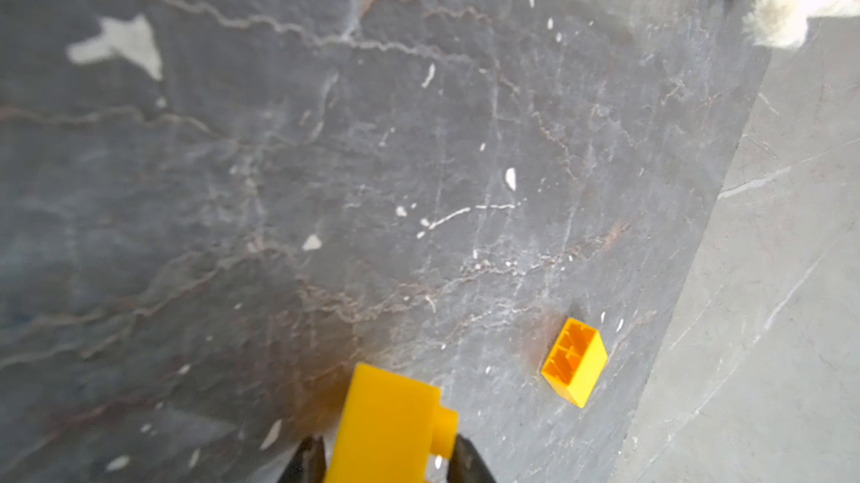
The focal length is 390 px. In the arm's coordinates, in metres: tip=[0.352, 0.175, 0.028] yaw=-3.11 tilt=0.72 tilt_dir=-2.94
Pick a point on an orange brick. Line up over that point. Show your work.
Orange brick: pixel (383, 463)
Where the gripper would land: (395, 455)
Offset right in the picture ~ -0.009 m
Offset up in the picture ~ 0.009 m, after correcting for the viewing angle (in raw pixels, the point is below the landing spot)
Picture right, in the arm's axes = (cos(yaw), sin(yaw)) = (cos(-3.11), sin(-3.11)) = (-1.000, -0.032)
Picture up, in the arm's axes = (-sin(yaw), cos(yaw)) = (0.032, -1.000)
Move = offset right * picture right + offset up * picture up = -0.009 * (-1.000, -0.032) + 0.009 * (0.032, -1.000) = (0.009, -0.009) m
Goal = tip + move = (0.352, 0.175) + (0.009, -0.009) = (0.361, 0.166) m
Distance to move = sqrt(0.009**2 + (-0.009)**2) = 0.013 m
Lined up already (within 0.02 m)? 0.013 < 0.02, so yes
